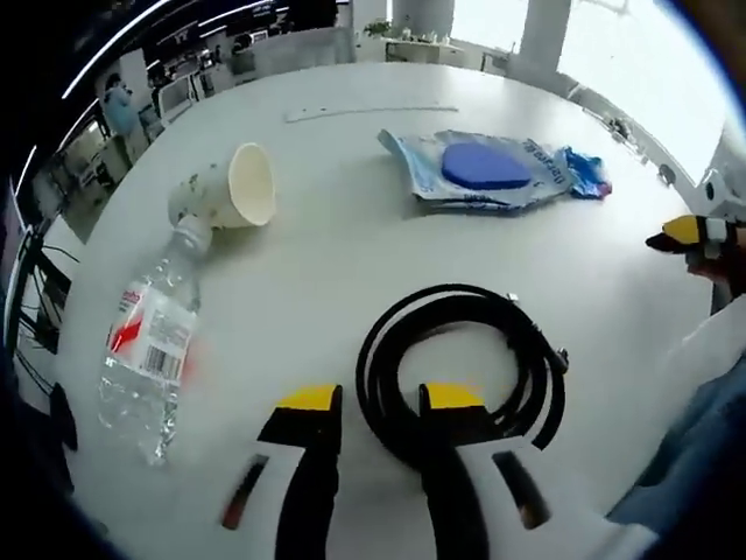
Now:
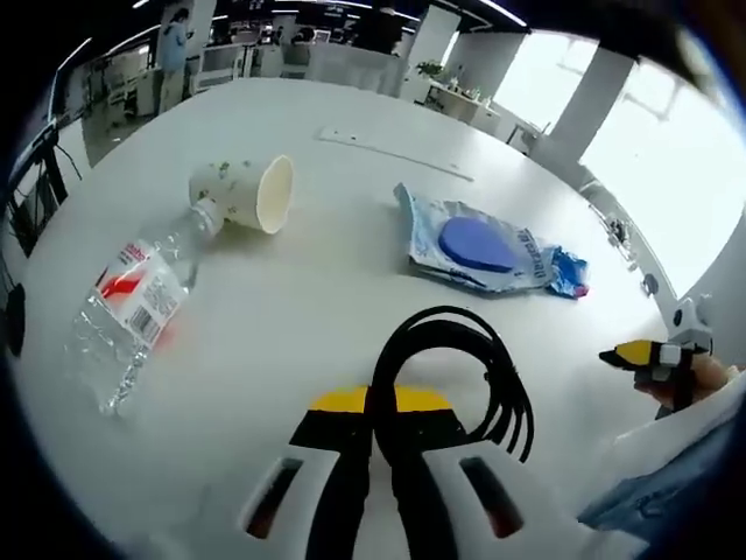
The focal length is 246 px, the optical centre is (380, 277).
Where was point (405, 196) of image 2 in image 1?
[391, 141]
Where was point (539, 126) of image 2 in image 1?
[505, 48]
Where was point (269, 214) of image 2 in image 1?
[252, 204]
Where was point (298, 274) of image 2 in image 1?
[303, 253]
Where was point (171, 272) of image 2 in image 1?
[171, 300]
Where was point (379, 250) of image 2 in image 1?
[381, 200]
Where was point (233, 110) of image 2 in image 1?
[197, 133]
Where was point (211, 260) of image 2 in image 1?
[211, 274]
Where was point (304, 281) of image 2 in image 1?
[311, 258]
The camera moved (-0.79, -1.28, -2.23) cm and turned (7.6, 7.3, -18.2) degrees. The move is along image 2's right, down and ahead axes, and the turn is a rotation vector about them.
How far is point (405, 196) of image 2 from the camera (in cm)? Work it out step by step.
Match in image 1: (391, 141)
Lens distortion: too large to triangulate
Depth by eye ≈ 25.1 cm
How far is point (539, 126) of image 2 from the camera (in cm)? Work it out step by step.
Match in image 1: (505, 48)
Lens distortion: too large to triangulate
Depth by eye ≈ 232.0 cm
